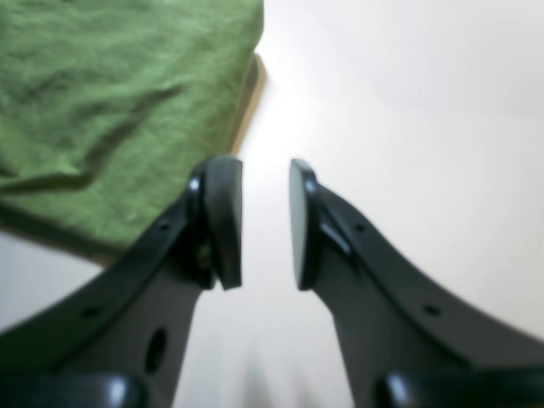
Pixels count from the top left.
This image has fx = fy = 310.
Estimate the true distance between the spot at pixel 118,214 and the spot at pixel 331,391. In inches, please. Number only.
6.1
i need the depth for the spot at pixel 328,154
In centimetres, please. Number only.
21.4
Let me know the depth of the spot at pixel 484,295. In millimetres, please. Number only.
195
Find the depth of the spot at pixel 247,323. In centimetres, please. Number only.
17.8
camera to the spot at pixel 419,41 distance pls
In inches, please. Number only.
9.9
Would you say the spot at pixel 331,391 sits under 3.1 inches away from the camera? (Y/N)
N.
